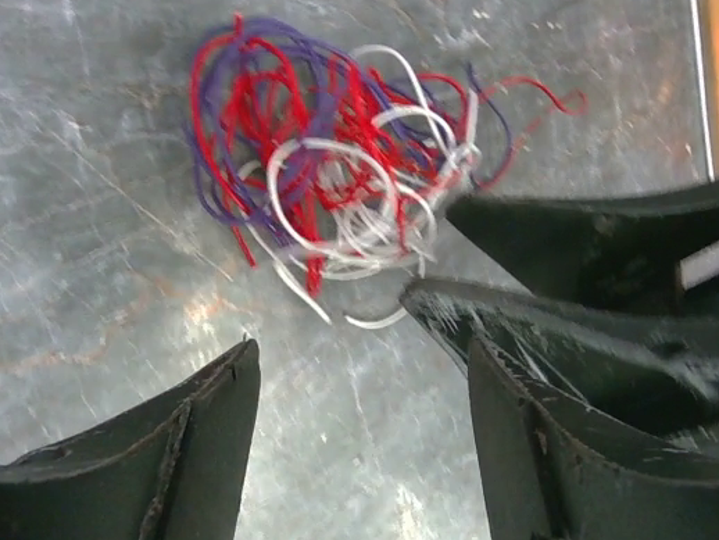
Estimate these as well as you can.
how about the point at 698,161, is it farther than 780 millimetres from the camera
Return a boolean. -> False
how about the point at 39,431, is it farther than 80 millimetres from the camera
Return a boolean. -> True
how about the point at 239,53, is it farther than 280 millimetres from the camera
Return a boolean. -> False
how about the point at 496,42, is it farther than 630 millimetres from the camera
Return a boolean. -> False
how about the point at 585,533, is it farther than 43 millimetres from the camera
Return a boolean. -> True
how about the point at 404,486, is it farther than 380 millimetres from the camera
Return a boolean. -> False
